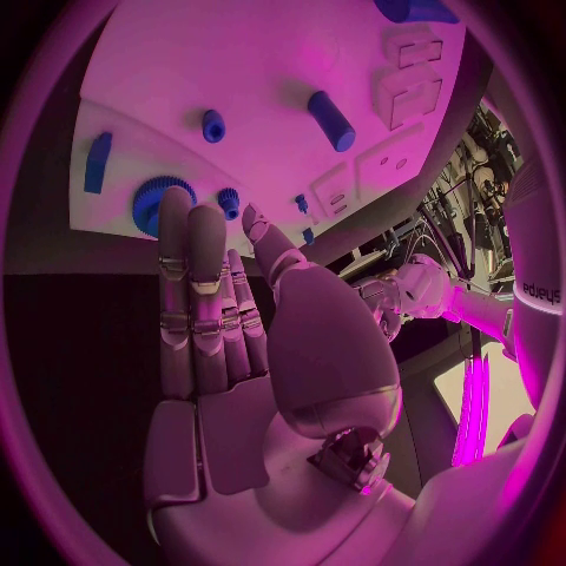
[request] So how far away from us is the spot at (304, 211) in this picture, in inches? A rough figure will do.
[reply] 8 in
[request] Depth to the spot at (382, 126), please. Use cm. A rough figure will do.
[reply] 12 cm
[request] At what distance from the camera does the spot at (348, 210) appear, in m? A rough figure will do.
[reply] 0.28 m
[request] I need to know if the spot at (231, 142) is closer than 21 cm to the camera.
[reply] Yes
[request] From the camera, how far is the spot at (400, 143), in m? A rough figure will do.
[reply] 0.14 m
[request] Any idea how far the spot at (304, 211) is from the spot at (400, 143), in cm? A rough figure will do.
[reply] 15 cm
